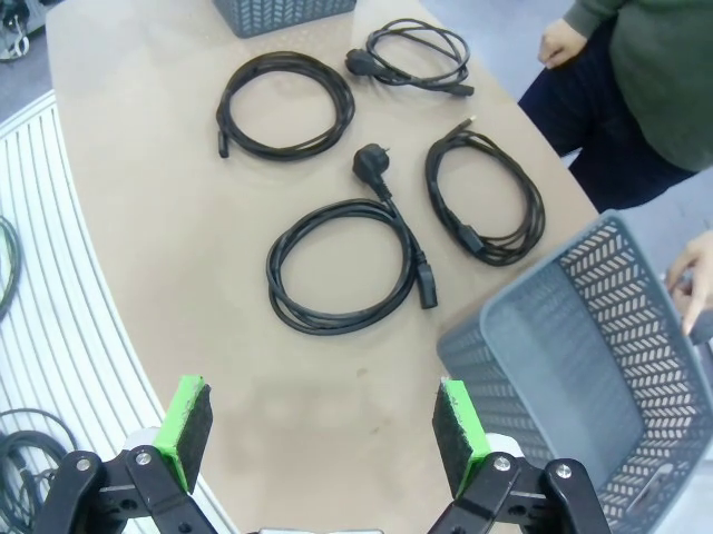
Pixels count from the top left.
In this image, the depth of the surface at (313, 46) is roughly 48cm.
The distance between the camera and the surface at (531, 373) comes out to 38cm.
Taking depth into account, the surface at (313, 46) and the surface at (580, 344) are 49cm apart.
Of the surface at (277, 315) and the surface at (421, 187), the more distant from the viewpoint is the surface at (421, 187).
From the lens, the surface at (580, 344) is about 38cm away.
